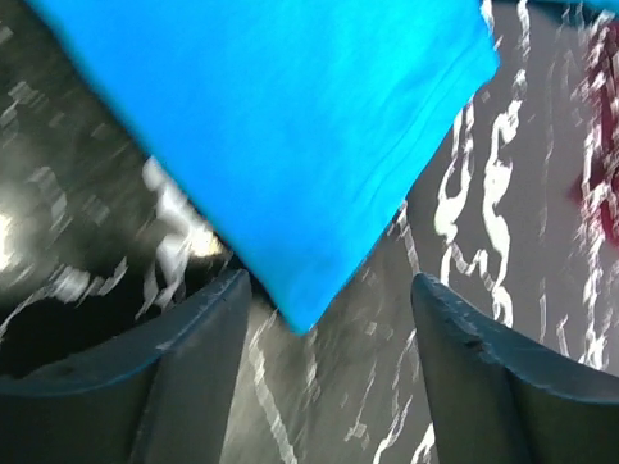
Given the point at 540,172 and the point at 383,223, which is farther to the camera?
the point at 540,172

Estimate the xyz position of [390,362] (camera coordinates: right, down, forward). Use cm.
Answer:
(3.3, 5.3, 20.2)

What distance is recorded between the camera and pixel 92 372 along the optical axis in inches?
3.00

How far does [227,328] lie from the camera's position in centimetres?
13.0

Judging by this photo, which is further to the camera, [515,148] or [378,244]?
[515,148]

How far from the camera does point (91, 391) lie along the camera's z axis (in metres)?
0.062

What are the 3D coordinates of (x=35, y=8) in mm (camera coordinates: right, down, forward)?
(-63, -52, 116)

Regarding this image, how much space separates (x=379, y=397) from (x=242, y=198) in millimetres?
102

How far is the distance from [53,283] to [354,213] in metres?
0.098

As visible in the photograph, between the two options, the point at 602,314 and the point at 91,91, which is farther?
the point at 602,314

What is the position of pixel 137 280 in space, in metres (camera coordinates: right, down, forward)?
(-0.045, 0.013, 0.134)

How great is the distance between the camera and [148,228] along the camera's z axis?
13.6 cm

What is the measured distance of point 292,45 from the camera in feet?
0.530

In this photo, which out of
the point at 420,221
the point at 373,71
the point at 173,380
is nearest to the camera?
the point at 173,380

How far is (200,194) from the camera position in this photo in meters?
0.143

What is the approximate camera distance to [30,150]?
0.384 ft

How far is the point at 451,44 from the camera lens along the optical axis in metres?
0.214

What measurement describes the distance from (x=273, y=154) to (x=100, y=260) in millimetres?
60

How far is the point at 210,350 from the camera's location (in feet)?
0.370

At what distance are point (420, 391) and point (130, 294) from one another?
5.39 inches

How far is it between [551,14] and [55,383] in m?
0.315

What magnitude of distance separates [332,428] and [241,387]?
0.046 meters

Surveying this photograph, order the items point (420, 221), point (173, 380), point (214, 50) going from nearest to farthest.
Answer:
point (173, 380), point (214, 50), point (420, 221)
